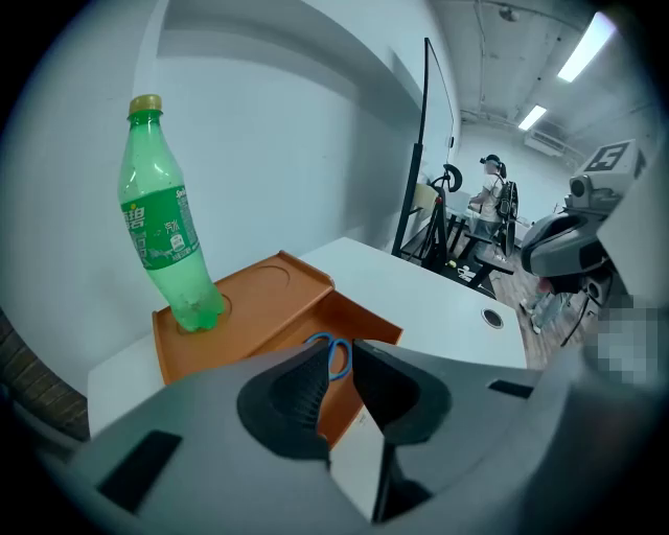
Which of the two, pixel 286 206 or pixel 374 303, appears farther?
pixel 286 206

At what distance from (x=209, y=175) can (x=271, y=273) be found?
1.095 feet

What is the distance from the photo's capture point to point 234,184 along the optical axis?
1.217ft

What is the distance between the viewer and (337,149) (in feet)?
1.95

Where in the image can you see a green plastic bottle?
[167, 225]

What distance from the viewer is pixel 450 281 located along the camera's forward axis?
381 mm

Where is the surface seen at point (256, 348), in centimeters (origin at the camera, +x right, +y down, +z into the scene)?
(-8.6, 9.0, 14.8)

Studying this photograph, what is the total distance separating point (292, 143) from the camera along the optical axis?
44.1 centimetres

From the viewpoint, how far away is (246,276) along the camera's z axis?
23.6 cm

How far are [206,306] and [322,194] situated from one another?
2.040 ft

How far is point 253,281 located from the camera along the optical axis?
9.00 inches

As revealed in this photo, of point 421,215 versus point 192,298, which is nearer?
point 192,298

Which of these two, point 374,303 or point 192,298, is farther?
point 374,303

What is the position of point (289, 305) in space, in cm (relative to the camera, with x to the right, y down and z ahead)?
(-6.2, 5.4, 20.1)

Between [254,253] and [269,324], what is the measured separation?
1.362 feet

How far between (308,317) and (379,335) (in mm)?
114

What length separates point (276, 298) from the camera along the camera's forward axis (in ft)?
0.68

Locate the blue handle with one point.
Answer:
(337, 356)

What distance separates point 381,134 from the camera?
29.95 inches
